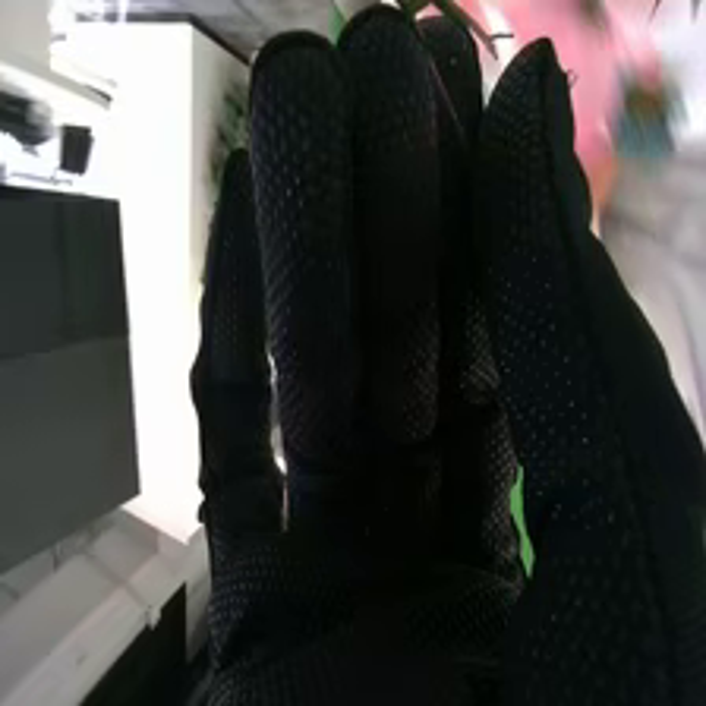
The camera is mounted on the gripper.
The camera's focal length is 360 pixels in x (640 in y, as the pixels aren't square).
depth to the spot at (96, 584) (feet)	8.3
viewer distance to the spot at (171, 483) (feet)	8.4
farther of the spot at (234, 45) and the spot at (105, 556)	spot at (105, 556)
the spot at (130, 631) depth (from camera) (feet)	7.8
which farther the spot at (83, 439) vs the spot at (178, 253)	spot at (178, 253)
the spot at (171, 483) → the spot at (130, 631) length (feet)	1.9
the spot at (234, 45) to the spot at (96, 584) dist (feet)	7.6
